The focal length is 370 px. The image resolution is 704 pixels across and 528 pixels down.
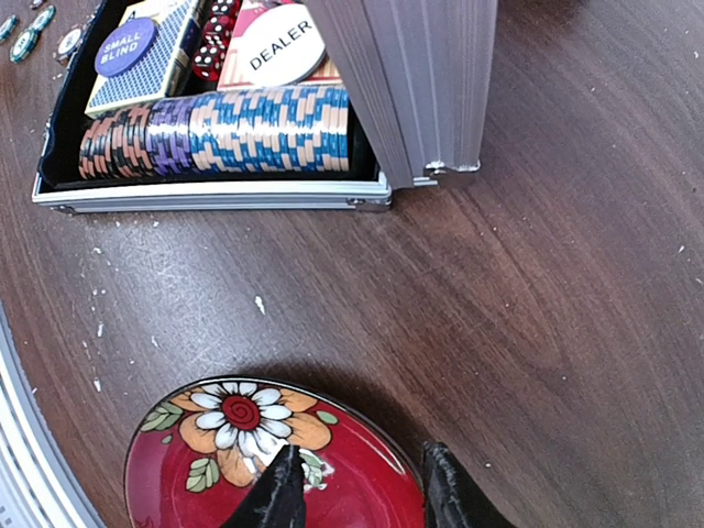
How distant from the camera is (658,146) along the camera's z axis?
0.166 meters

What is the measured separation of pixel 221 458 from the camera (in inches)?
6.12

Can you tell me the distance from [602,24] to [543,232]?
0.167 meters

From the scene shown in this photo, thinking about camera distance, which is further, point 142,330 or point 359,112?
point 142,330

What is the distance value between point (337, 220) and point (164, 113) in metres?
0.096

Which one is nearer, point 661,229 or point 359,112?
point 359,112

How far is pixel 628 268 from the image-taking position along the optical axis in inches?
6.27

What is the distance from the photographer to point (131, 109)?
147 mm

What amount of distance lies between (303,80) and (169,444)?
0.187 m

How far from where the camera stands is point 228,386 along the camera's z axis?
5.90 inches

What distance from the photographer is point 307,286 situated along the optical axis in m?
0.172

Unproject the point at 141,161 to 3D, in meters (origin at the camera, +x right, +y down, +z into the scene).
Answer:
(-0.101, -0.047, 0.150)

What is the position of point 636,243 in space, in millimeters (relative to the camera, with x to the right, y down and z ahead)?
(149, -10, 161)

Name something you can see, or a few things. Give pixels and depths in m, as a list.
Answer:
- red bowl (220, 451): 0.156 m

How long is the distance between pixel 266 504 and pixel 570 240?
0.171 m

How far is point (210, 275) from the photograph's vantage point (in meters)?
0.176

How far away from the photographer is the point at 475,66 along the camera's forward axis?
0.067m

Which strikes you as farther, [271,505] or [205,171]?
[205,171]
